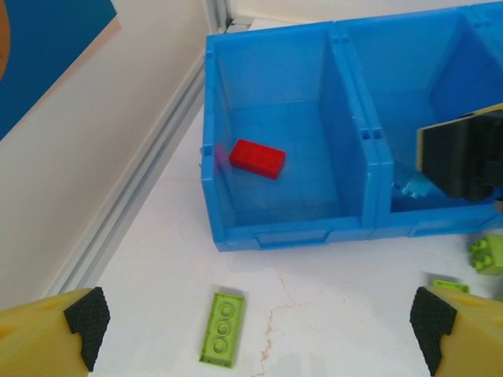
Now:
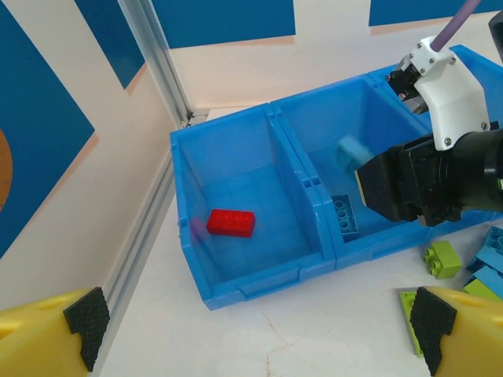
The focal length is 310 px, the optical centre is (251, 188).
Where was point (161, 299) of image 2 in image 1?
[167, 226]
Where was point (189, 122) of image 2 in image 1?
[227, 30]
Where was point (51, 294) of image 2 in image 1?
[50, 196]
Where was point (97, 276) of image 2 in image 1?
[100, 186]
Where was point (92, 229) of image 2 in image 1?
[102, 134]
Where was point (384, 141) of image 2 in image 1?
[461, 101]
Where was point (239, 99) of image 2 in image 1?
[291, 12]
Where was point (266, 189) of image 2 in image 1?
[303, 128]
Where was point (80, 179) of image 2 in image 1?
[94, 72]
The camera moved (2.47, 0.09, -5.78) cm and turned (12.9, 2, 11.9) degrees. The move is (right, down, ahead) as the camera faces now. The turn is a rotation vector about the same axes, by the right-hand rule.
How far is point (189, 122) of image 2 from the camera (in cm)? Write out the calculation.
Same point in image 1: (227, 30)
Lens distortion: small
Without the rotation = (227, 30) rotated by (-12.9, -2, -11.9) degrees = (196, 118)
Shift in x = 196 − 189 = 7 px, too small to triangulate
Depth ≈ 68.1 cm
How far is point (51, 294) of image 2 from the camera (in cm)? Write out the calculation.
Same point in image 1: (50, 196)
Lens distortion: small
Without the rotation = (50, 196) rotated by (-12.9, -2, -11.9) degrees = (38, 314)
Shift in y = 314 − 294 = 20 px
Pixels from centre = 314 − 188 = 126 px
Depth = (focal length × move down − pixels from centre × move ahead) ÷ shift = (310 × 0.09 − 126 × (-5.78)) ÷ 20 = (27.9 − (-728.28)) ÷ 20 = 756.18 ÷ 20 = 37.8 cm
